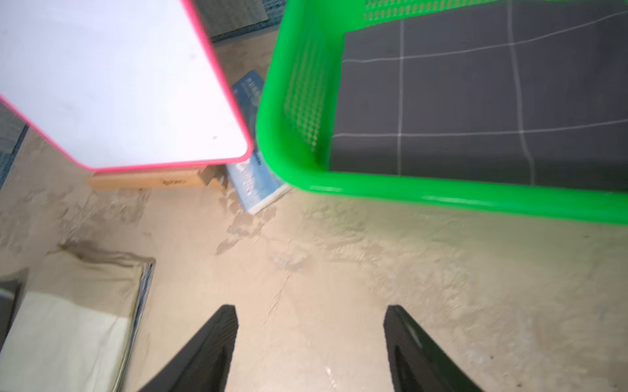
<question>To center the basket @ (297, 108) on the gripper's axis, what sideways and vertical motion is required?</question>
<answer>1.4 centimetres left, then 6.1 centimetres up</answer>
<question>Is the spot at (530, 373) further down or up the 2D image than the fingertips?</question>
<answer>down</answer>
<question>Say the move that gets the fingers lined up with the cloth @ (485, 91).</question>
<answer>17.1 centimetres right, then 7.5 centimetres up</answer>
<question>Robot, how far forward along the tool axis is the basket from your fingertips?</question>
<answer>17.2 centimetres</answer>
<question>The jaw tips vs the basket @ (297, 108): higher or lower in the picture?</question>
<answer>lower</answer>
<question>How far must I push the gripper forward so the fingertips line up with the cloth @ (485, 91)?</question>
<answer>17.5 centimetres</answer>
